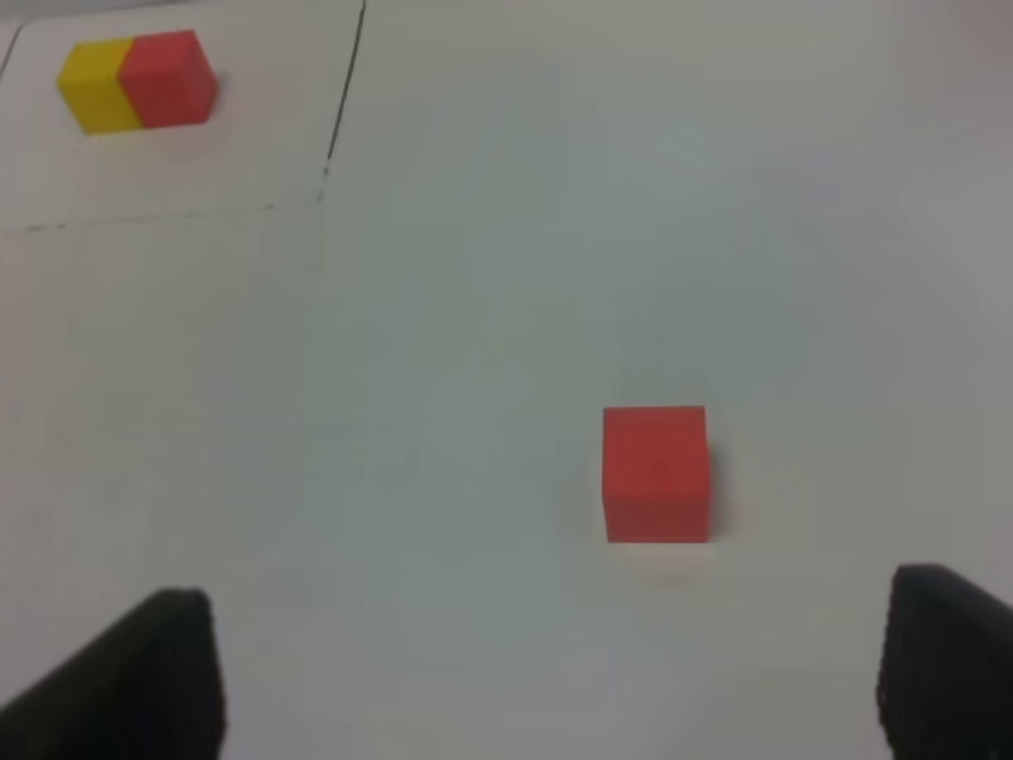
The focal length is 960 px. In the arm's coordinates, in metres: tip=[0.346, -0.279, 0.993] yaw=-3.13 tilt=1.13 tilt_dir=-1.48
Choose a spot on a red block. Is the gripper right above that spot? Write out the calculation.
Red block: pixel (656, 458)
Spot straight below the gripper: below the picture
Gap right in the picture ≈ 0.031 m
Gap up in the picture ≈ 0.166 m
Picture right, in the arm's axes = (cos(yaw), sin(yaw)) = (cos(-3.13), sin(-3.13)) = (-1.000, -0.012)
Picture up, in the arm's axes = (-sin(yaw), cos(yaw)) = (0.012, -1.000)
Move = gap right × picture right + gap up × picture up = 0.031 × (-1.000, -0.012) + 0.166 × (0.012, -1.000) = (-0.029, -0.166) m
Target = tip + move = (0.346, -0.279) + (-0.029, -0.166) = (0.317, -0.445) m
Distance to move = √((-0.029)² + (-0.166)²) = 0.169 m
Lined up (within 0.02 m)? 0.169 ≥ 0.02, so no
